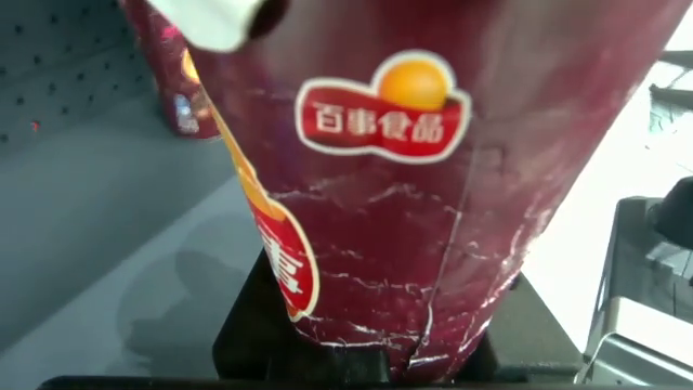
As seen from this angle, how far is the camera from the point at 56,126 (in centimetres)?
29.0

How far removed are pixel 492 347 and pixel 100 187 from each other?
0.305 m

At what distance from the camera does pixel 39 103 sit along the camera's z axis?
27.0 cm

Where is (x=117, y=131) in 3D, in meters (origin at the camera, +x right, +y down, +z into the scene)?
(-0.203, -0.060, 0.315)

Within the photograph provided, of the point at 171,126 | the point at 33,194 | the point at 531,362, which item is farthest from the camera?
the point at 171,126

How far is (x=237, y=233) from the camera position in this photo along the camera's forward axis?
27.9cm

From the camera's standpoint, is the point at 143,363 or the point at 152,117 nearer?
the point at 143,363

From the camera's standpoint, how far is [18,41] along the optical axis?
0.796 feet

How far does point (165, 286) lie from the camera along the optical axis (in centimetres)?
24.0

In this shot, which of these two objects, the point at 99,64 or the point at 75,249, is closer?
the point at 75,249

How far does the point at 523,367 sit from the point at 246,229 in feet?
0.804

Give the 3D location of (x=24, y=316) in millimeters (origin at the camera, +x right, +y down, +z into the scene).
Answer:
(-191, 71, 210)

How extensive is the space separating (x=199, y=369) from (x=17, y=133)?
229 mm

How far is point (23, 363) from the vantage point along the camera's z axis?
0.196 metres

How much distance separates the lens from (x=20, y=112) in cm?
26.3

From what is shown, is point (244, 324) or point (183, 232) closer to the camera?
point (244, 324)

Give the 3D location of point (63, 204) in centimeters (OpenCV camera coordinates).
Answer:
(-20.8, 0.4, 26.0)

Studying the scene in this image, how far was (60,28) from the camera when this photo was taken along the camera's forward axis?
10.18 inches

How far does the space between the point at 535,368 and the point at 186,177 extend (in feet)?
0.972

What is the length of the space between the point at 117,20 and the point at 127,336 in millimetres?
248

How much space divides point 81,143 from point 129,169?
0.049m

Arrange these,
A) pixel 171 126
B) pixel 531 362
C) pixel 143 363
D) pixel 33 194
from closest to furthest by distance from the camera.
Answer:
1. pixel 531 362
2. pixel 143 363
3. pixel 33 194
4. pixel 171 126

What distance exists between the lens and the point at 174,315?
23.0 cm
